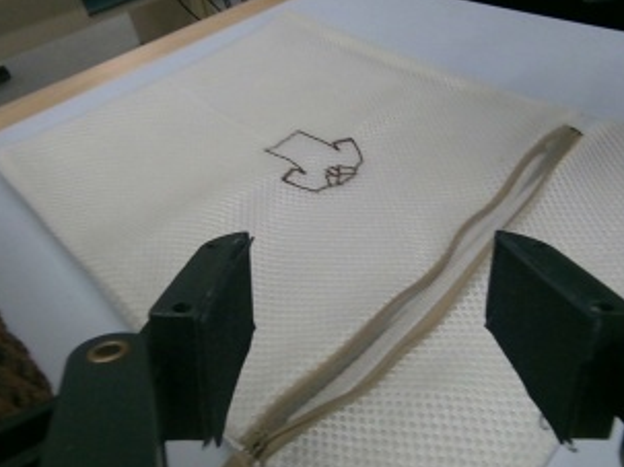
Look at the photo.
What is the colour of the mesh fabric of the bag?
The mesh fabric is cream.
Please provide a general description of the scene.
A mesh bag lies flat on a pale surface, with its zipper partly open and a stitched outline resembling a shirt on its fabric. The dark jaws of a gripper extend into the view from the lower part of the image, on either side of the zipper.
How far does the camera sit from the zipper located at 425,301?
0.214 metres.
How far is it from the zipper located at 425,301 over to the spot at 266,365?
0.081 metres.
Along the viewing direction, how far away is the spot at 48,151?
0.334 metres.
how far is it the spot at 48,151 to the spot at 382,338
0.283 metres.
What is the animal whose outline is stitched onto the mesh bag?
The outline resembles a shirt, not an animal.
